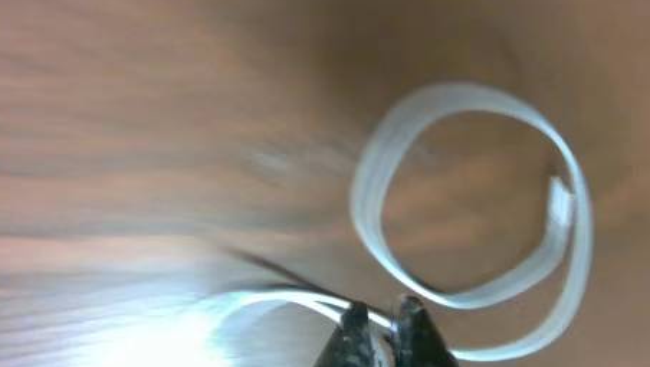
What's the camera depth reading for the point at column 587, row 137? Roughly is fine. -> 0.22 metres
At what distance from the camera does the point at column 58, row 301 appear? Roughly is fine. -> 0.20 metres
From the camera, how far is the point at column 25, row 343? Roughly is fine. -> 0.20 metres
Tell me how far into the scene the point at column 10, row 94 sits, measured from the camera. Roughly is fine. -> 0.19 metres
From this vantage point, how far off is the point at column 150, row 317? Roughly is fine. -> 0.20 metres
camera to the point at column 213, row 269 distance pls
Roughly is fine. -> 0.20 metres
